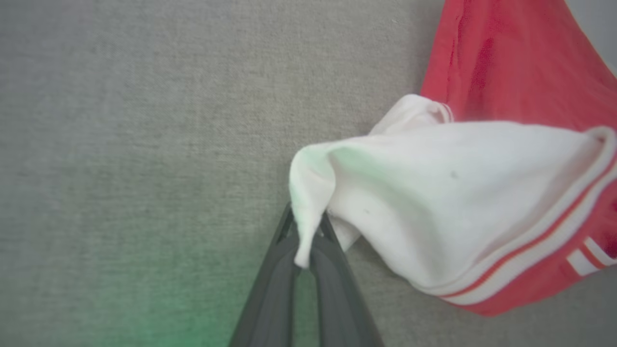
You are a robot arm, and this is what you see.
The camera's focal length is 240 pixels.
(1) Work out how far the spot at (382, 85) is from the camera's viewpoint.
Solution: 14.1 cm
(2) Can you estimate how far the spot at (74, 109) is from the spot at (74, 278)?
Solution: 7.3 cm
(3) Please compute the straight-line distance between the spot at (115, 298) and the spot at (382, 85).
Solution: 15.9 cm
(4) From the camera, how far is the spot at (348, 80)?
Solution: 13.8 cm
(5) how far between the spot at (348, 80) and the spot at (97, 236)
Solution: 13.8 cm
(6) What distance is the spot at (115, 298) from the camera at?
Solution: 8.1 cm
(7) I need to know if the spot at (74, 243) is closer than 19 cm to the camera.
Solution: Yes
